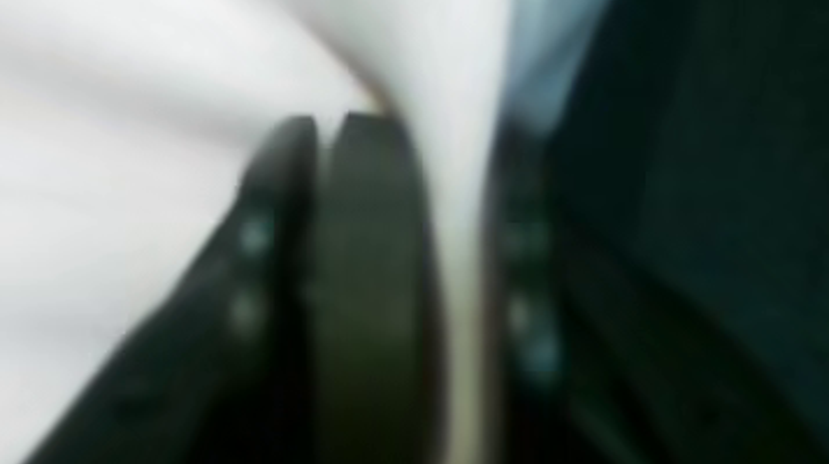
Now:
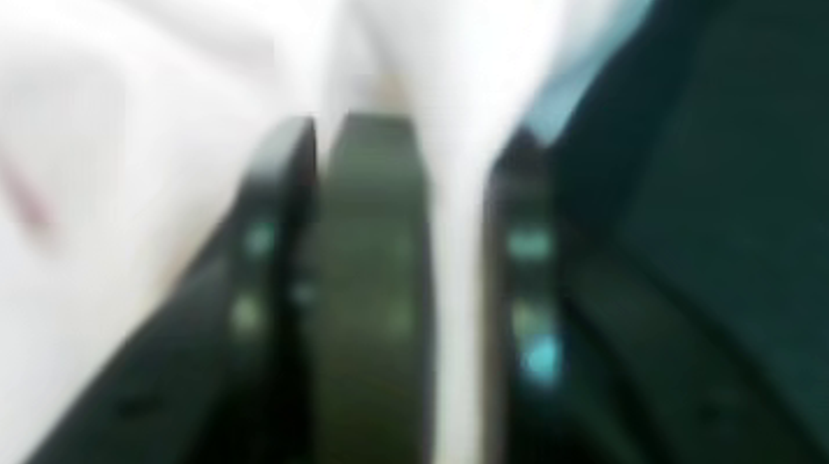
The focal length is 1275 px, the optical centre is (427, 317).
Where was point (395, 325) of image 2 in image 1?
moved
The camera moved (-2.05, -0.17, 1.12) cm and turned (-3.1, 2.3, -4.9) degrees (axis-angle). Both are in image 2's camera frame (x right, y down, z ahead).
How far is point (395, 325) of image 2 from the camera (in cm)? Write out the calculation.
In image 1: it moved, so can't triangulate
Estimated depth ≈ 9.9 cm
